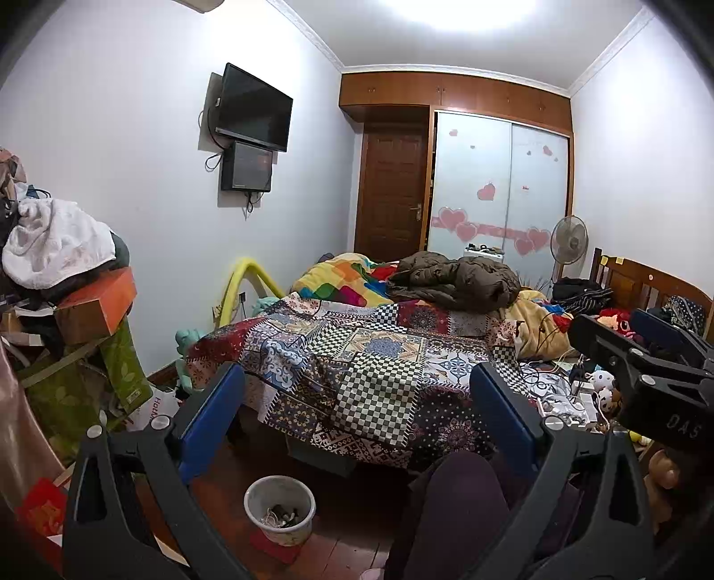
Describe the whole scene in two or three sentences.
A cluttered bedroom has a bed covered in a patterned patchwork spread, with bunched-up bedding and clothes piled on it. A screen is mounted on the white wall to the left, and a wooden door and a sliding-door wardrobe decorated with pink hearts stand at the back. Dark gripper arms with blue pads reach in from the bottom and right, above a reddish-brown floor with a small bin on it.
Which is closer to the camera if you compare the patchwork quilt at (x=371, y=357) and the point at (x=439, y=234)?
The patchwork quilt at (x=371, y=357) sits closer.
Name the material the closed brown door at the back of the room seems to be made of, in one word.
Wood
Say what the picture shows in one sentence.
The picture shows a messy bedroom with a colourful bed in the middle, seen from behind dark gripper arms with blue pads.
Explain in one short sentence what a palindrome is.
A palindrome is a word or phrase that reads the same forwards and backwards.
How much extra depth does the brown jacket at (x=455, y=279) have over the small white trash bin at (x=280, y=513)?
The brown jacket at (x=455, y=279) is farther by 16.9 inches.
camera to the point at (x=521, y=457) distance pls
2.9 inches, roughly.
